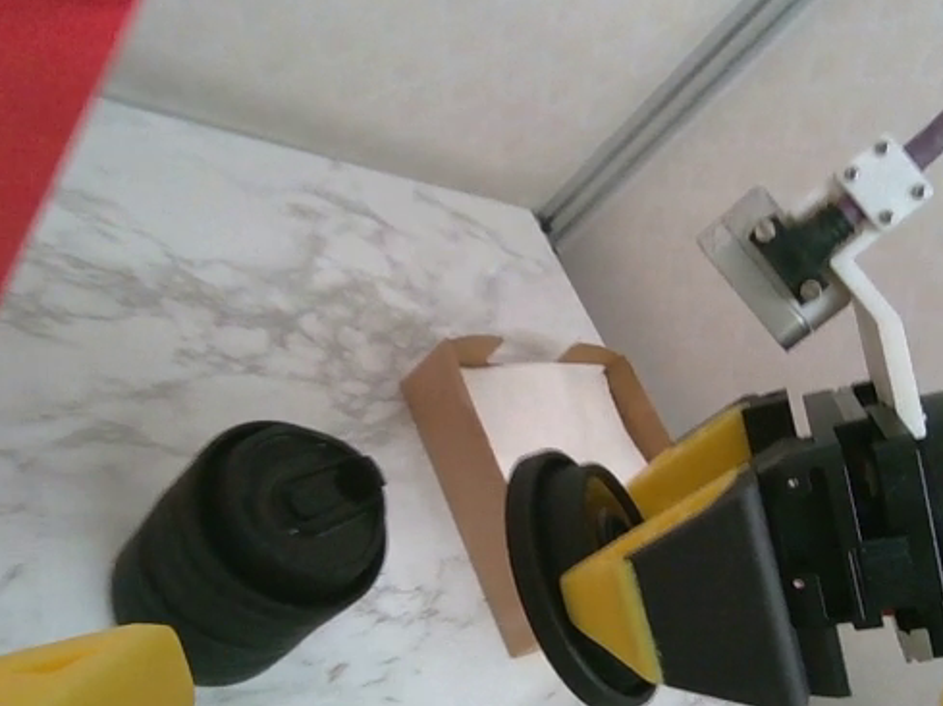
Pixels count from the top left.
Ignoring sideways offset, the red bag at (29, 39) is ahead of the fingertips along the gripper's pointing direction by 13cm.
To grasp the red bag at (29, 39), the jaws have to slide left.
